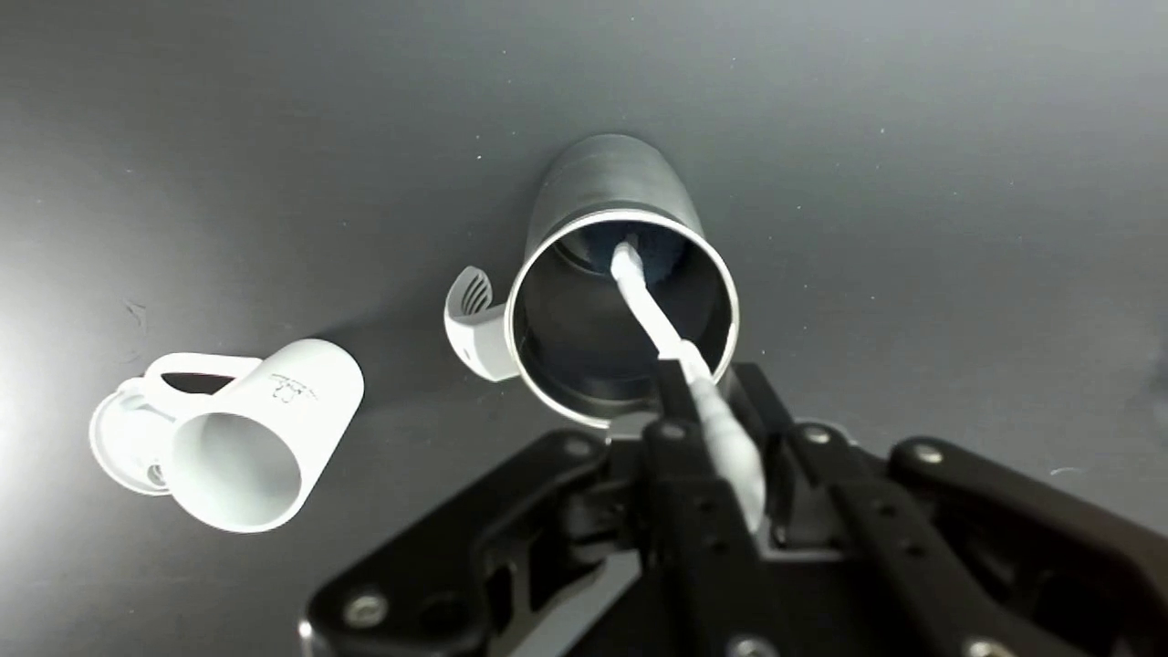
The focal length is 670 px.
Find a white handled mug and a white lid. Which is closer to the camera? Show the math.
White handled mug: pixel (249, 439), depth: about 44.8 cm
White lid: pixel (128, 422), depth: about 50.9 cm
Depths: 44.8 < 50.9
Answer: white handled mug
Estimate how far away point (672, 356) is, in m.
0.185
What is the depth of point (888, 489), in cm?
10.2
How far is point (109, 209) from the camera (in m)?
0.459
